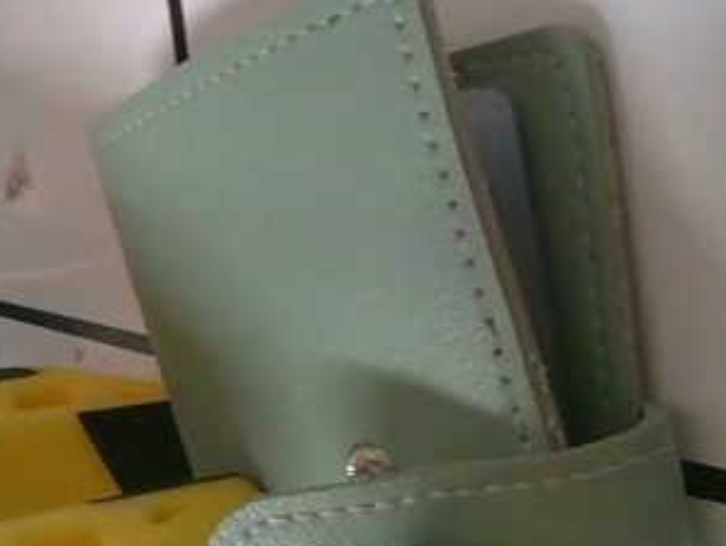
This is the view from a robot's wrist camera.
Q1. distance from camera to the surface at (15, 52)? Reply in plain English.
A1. From where the picture was taken, the surface at (15, 52) is about 19 cm away.

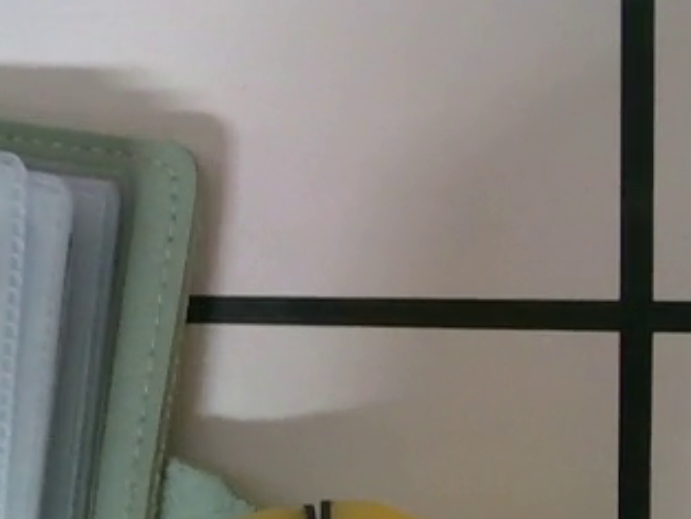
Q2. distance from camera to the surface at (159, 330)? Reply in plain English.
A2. From where the picture was taken, the surface at (159, 330) is about 11 cm away.

